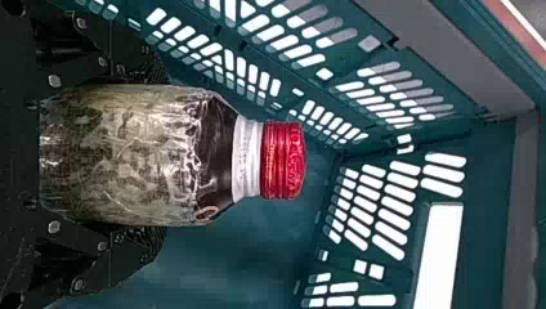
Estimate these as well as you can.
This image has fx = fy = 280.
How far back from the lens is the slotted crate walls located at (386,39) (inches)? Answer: 7.4 inches
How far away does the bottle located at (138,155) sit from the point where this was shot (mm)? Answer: 122 millimeters
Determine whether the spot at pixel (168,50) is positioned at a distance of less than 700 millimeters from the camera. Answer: yes
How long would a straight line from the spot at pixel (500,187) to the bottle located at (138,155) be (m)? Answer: 0.233 meters
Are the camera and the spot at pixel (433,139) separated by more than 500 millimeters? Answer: no
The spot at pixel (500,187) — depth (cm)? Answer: 19.6 centimeters
